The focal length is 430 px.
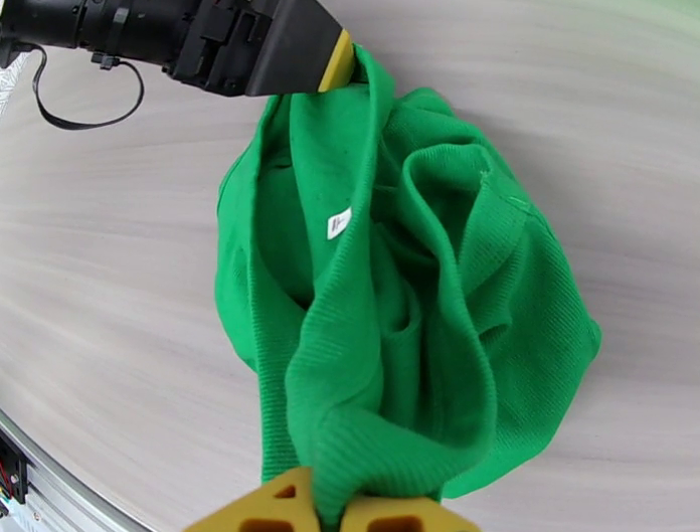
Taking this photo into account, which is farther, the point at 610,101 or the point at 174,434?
the point at 174,434

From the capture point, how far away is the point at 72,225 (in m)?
0.336

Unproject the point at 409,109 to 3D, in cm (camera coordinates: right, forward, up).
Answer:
(3.2, 21.5, 8.4)

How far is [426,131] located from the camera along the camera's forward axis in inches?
8.22

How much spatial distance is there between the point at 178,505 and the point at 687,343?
34.6 centimetres

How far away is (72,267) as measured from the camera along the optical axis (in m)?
0.325

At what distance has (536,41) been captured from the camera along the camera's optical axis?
0.231 m

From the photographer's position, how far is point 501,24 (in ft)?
0.789

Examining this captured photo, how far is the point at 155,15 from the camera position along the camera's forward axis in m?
0.161

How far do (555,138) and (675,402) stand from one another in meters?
0.168

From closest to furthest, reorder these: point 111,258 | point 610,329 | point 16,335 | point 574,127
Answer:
1. point 610,329
2. point 574,127
3. point 111,258
4. point 16,335

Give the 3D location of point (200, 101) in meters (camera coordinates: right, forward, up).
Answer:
(-0.119, 0.307, 0.134)

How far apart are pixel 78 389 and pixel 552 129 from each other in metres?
0.409

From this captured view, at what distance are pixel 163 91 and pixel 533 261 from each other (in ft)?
1.080

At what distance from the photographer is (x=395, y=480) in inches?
2.77

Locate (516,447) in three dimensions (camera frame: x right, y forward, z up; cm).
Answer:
(7.5, 16.5, -8.0)

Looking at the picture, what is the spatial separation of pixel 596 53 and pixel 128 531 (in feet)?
1.654

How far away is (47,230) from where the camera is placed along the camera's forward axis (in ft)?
1.156

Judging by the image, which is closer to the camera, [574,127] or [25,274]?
[574,127]

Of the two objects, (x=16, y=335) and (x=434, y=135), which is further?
(x=16, y=335)

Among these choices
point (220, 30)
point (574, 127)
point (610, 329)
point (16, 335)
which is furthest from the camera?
point (16, 335)

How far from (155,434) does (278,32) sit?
10.63 inches

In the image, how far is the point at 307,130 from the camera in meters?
0.209
